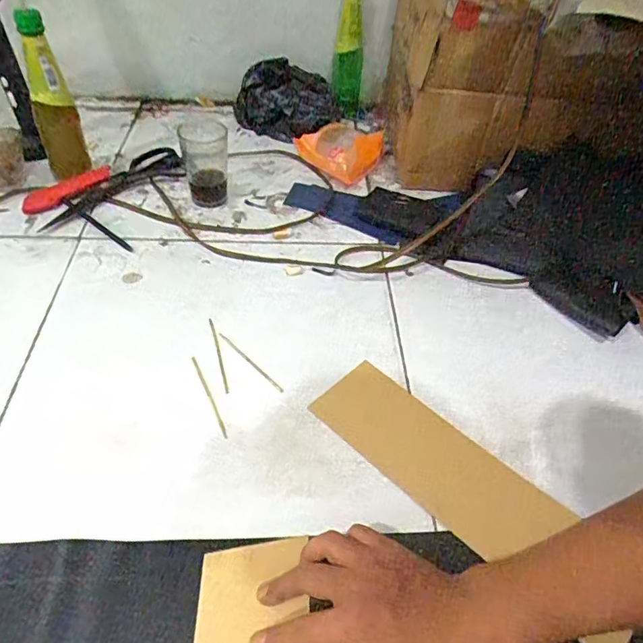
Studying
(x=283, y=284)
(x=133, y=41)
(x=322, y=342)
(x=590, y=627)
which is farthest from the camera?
(x=133, y=41)

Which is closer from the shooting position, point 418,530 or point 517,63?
point 418,530

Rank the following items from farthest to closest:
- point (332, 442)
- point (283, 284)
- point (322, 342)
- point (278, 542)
point (283, 284) > point (322, 342) > point (332, 442) > point (278, 542)

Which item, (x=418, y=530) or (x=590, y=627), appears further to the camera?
(x=418, y=530)

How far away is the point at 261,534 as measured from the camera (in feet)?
1.430

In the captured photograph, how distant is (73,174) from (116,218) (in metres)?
0.108

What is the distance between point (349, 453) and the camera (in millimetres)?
485

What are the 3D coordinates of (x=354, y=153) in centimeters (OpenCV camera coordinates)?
(5.1, -26.4, 80.9)

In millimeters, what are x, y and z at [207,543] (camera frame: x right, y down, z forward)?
(-95, 185, 430)

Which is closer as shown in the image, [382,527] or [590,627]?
[590,627]

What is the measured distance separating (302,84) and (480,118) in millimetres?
301

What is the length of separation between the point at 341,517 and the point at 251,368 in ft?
0.601

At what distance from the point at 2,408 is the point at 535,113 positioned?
711mm

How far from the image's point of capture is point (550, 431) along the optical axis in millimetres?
511

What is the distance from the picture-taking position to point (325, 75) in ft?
3.345

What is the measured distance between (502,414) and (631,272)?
0.924ft

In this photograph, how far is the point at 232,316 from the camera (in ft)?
1.927

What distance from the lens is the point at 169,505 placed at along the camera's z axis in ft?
1.472

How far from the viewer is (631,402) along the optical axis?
1.807 feet

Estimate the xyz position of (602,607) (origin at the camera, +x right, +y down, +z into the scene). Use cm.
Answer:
(18.4, 18.7, 33.8)

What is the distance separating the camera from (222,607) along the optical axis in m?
0.401

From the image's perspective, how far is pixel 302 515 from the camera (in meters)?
0.445

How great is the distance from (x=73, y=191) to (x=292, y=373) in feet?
1.373
